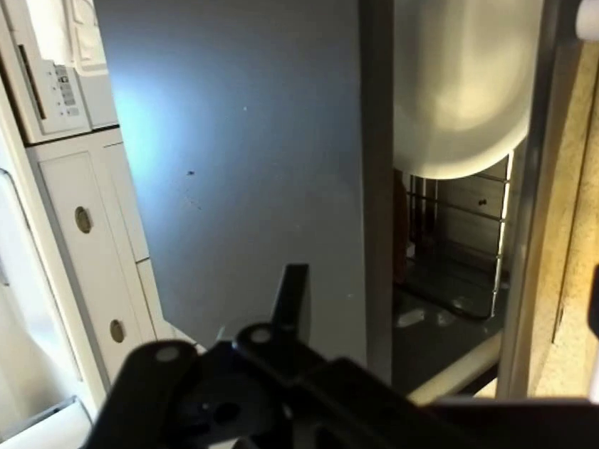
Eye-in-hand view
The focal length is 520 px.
> Compute the depth of the white bowl seen at <464, 65> in camera coordinates. Tell me briefly.
The white bowl seen at <464, 65> sits 263 mm from the camera.
> how far away is point <135, 374> from the camera in this shot
Tell me briefly.
In camera coordinates, point <135, 374> has a depth of 105 mm.
> whether point <23, 169> is farther from the viewer than point <264, 69>
yep
> What depth would a depth sensor at the camera report for point <409, 438>? Tell me briefly.
Along the camera's viewing axis, point <409, 438> is 76 mm out.
> What's the camera's distance to point <330, 321>? Tell me briefly.
In this image, the depth of point <330, 321> is roughly 234 mm.
> Find the distance between point <564, 284> and the camera. Tell me briefly.
Along the camera's viewing axis, point <564, 284> is 356 mm out.
